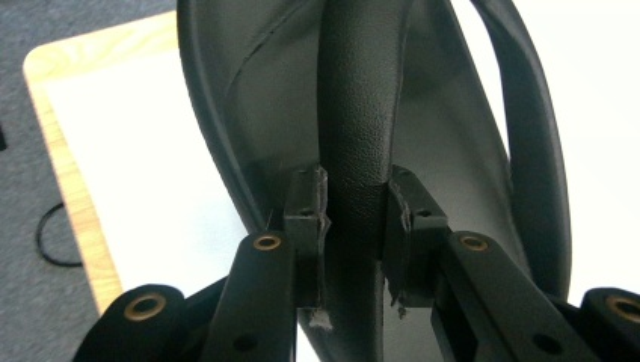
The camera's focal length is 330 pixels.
need distance the spot at (135,340) to the spot at (353,213)
In inches, please.
Answer: about 2.4 inches
What depth would a depth sensor at the camera report for the spot at (583,30), in inches?
Answer: about 16.7 inches
How far does the spot at (507,269) lie from the point of view of this shot, in inches?
Answer: about 2.5 inches
How far off is the spot at (157,317) from whoever took this picture, in inches?
Answer: about 2.2 inches
In terms of depth, which comes first from the camera: the spot at (353,213) or the spot at (129,88)?
Answer: the spot at (353,213)
Need depth of the spot at (135,340) from the camera. In inches, please.
Answer: about 2.0 inches
Estimate the true distance between the spot at (129,88) and the spot at (74,15). In inches, please.
Answer: about 37.5 inches
Please estimate how far the spot at (157,317) lies from the spot at (583,30). In inches, please.
Answer: about 22.4 inches
